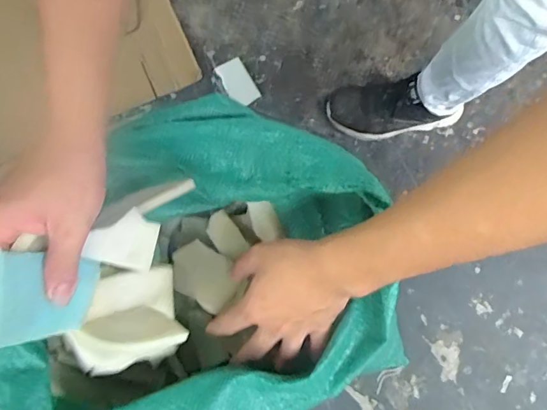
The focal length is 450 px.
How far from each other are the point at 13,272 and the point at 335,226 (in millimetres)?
299

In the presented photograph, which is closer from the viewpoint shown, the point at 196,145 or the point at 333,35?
the point at 196,145

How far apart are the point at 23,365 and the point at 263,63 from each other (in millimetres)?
797

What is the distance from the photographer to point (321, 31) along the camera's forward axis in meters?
1.040

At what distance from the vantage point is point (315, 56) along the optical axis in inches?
40.47

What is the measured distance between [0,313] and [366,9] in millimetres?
986

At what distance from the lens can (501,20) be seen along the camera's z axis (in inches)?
23.23

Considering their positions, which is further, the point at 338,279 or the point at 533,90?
the point at 533,90

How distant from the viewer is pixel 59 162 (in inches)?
13.15

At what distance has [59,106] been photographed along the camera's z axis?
32.2cm

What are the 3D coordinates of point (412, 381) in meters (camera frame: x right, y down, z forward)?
(0.274, 0.348, 0.884)

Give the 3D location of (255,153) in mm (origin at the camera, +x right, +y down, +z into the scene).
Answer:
(-18, -53, 460)

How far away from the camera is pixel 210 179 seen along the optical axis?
49.0 centimetres

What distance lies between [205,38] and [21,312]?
2.770ft

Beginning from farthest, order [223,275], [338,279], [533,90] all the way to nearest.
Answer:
[533,90] > [223,275] > [338,279]

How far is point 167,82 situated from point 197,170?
576 millimetres

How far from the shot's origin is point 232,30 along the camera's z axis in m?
1.042

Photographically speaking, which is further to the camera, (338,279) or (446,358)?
(446,358)

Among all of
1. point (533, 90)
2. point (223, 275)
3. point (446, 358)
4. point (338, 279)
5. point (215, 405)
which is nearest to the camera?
point (338, 279)

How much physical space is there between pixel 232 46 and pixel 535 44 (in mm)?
636

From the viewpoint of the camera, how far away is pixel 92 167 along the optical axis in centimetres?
35.3

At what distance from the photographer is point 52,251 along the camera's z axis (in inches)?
13.75

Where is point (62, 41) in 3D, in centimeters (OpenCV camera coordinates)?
(-14.4, -11.2, 30.6)
